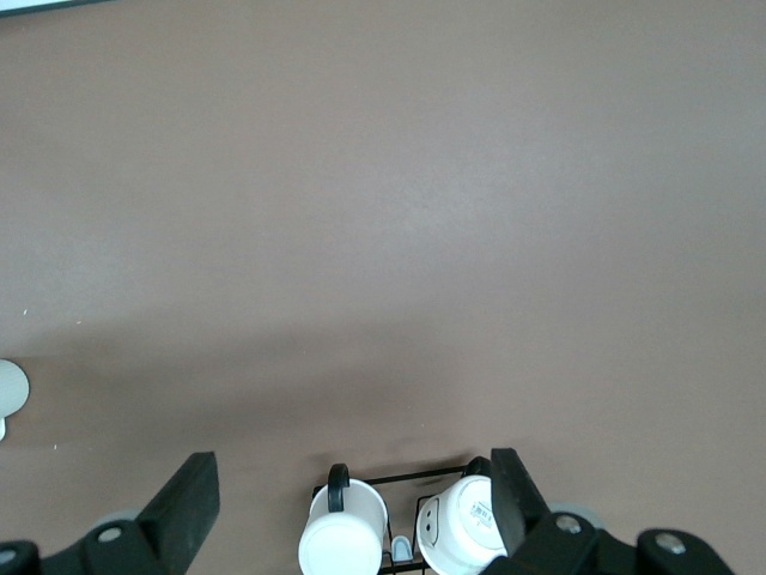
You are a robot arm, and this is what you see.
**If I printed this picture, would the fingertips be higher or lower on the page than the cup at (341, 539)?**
higher

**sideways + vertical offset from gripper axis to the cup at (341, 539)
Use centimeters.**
left: 3.2 cm, then down: 22.8 cm

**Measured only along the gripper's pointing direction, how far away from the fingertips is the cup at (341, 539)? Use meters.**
approx. 0.279 m

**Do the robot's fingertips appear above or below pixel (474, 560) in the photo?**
above

